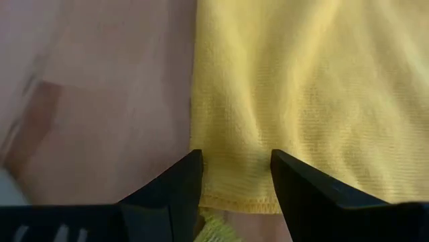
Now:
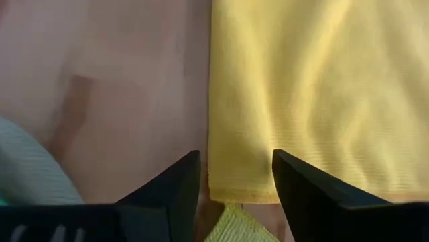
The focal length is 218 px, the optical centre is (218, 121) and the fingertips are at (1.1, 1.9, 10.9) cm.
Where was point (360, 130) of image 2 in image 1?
[352, 136]
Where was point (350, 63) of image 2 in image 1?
[339, 66]
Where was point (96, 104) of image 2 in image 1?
[64, 113]
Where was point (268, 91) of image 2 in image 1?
[254, 94]
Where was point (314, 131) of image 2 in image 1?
[303, 136]
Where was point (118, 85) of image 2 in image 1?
[90, 92]
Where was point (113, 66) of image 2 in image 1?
[86, 72]
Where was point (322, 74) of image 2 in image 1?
[310, 77]
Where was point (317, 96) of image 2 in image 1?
[306, 99]
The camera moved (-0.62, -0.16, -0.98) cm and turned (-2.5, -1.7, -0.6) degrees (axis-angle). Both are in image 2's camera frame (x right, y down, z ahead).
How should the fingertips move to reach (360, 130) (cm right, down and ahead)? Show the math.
Same point in image 1: (352, 136)
Lens distortion: small
With the camera's turn undone = (352, 136) rotated by (2.5, 1.7, 0.6) degrees = (361, 128)
Parallax in y = 128 - 130 = -2 px, too small to triangulate
Depth ≈ 13.5 cm
Right of the camera = (x - centre x) · depth / focal length = (360 - 218) · 13.5 / 218 = 8.8 cm
Down from the camera = (y - centre y) · depth / focal length = (130 - 121) · 13.5 / 218 = 0.6 cm
From the fingertips = (right, down, depth) - fingertips = (8.8, 0.6, 13.5) - (1.1, 1.9, 10.9) = (7.7, -1.3, 2.6) cm
If I closed now, would that point be between the fingertips? no
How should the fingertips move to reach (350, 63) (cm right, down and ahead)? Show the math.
Same point in image 1: (339, 66)
Lens distortion: small
With the camera's turn undone = (339, 66) rotated by (2.5, 1.7, 0.6) degrees = (350, 56)
Parallax in y = 56 - 63 = -7 px, too small to triangulate
Depth ≈ 14.2 cm
Right of the camera = (x - centre x) · depth / focal length = (350 - 218) · 14.2 / 218 = 8.6 cm
Down from the camera = (y - centre y) · depth / focal length = (63 - 121) · 14.2 / 218 = -3.8 cm
From the fingertips = (right, down, depth) - fingertips = (8.6, -3.8, 14.2) - (1.1, 1.9, 10.9) = (7.5, -5.7, 3.3) cm
If I closed now, would that point be between the fingertips? no
